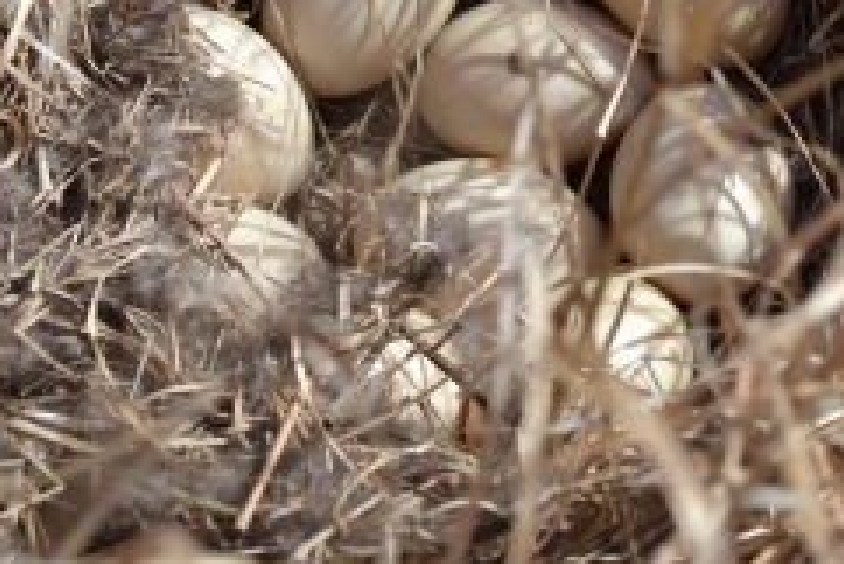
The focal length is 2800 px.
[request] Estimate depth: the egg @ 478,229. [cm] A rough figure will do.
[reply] 62 centimetres
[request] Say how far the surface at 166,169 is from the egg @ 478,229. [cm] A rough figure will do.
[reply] 7 centimetres
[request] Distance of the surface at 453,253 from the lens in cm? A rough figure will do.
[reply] 62 centimetres
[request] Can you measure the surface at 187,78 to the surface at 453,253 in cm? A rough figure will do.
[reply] 7 centimetres
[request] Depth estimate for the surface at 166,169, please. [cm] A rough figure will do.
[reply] 61 centimetres
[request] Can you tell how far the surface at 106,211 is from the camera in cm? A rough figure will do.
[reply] 61 centimetres
